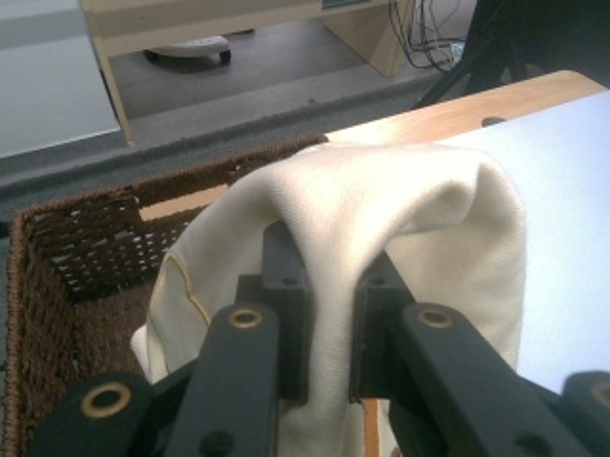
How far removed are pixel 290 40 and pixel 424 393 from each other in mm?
2233

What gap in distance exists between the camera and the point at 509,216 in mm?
111

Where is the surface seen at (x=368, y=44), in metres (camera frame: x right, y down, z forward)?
(0.292, -0.853, 1.937)

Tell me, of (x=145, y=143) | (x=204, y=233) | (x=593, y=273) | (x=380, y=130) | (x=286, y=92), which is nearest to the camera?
(x=204, y=233)

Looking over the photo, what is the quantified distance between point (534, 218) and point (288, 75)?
1.548 m

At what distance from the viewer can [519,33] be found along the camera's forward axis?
157.9cm

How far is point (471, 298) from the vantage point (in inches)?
4.98

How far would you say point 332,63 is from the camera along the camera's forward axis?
6.367 feet

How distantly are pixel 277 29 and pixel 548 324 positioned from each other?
2.118 meters

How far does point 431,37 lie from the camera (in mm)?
1851

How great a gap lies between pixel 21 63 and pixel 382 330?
4.576 ft

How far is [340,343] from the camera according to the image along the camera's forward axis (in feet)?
0.268

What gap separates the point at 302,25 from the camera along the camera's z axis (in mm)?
2204

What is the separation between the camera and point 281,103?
1.693 meters

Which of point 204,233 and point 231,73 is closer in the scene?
point 204,233

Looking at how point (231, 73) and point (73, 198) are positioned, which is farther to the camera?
point (231, 73)

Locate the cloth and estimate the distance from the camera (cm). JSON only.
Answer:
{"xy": [399, 219], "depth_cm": 8.9}

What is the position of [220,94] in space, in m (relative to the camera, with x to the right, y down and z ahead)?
(-0.358, -0.564, 1.704)
